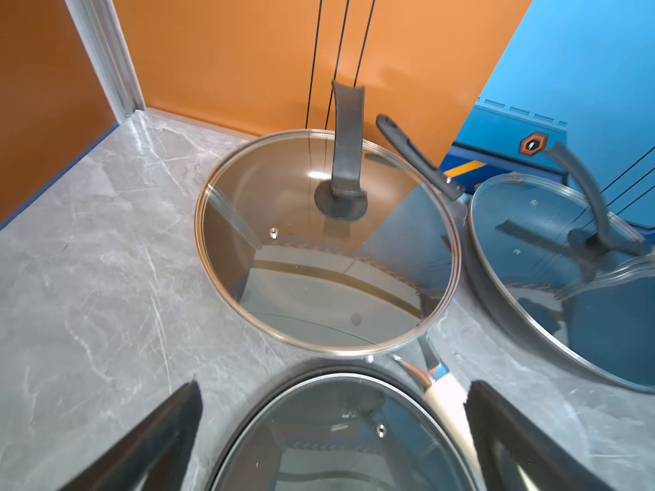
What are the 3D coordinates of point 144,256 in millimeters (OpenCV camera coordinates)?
(-231, 13, 357)

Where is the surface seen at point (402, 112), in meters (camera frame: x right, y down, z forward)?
(0.134, -0.223, 0.482)

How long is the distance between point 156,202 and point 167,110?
25.8 centimetres

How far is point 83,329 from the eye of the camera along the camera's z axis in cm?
30.0

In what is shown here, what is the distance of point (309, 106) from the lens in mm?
504

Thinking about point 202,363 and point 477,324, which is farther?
point 477,324

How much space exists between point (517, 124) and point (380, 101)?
242 millimetres

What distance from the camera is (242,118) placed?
0.543 m

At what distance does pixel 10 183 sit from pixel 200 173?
0.753ft

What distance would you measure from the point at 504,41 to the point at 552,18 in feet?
0.188

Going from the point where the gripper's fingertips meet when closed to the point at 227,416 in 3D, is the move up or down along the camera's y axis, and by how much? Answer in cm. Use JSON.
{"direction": "down", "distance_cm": 10.9}

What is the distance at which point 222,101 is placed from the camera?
20.66 inches

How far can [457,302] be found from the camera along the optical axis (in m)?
0.396

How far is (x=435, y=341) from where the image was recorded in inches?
14.07

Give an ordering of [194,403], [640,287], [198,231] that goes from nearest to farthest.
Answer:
[194,403] < [198,231] < [640,287]

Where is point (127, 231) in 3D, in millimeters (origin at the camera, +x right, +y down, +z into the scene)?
(-264, -18, 373)

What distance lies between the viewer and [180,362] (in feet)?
0.973

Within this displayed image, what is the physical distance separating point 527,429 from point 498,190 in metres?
0.448

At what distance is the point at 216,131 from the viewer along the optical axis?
52.0 centimetres

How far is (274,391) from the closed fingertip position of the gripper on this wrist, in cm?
22.0

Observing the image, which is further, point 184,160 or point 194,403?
point 184,160

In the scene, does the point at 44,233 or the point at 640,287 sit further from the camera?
the point at 640,287

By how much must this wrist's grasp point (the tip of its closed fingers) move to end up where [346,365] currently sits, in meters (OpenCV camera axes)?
(0.019, 0.079, 0.217)

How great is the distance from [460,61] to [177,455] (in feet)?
1.718

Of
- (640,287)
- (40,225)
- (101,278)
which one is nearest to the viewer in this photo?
(101,278)

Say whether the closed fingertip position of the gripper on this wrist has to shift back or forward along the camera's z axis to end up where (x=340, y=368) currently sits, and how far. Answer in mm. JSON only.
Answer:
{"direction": "forward", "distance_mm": 211}

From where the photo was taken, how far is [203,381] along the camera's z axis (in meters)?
0.289
